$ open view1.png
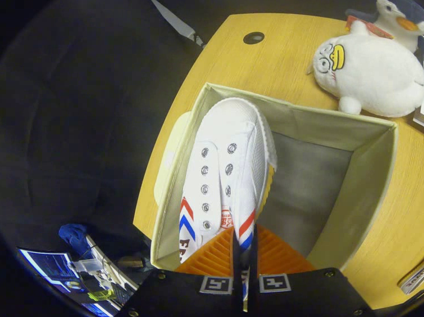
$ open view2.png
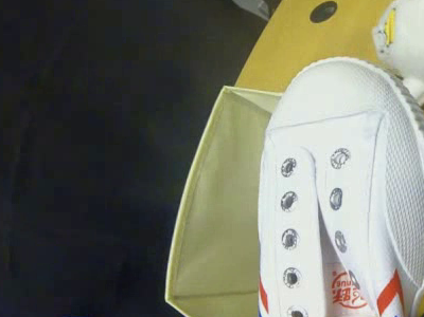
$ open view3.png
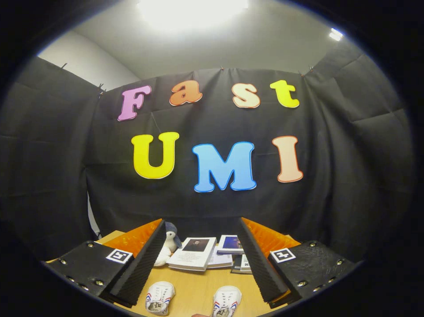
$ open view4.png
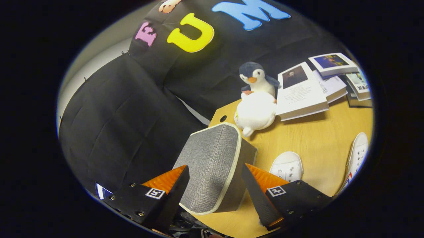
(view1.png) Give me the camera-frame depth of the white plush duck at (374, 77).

15.3 cm from the camera.

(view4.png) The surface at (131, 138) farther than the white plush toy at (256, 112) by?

Something like 37.3 cm.

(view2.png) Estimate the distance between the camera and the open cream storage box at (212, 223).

Its depth is about 41.3 cm.

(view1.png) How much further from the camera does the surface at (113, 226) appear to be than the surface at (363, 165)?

The surface at (113, 226) is 70.9 cm farther back.

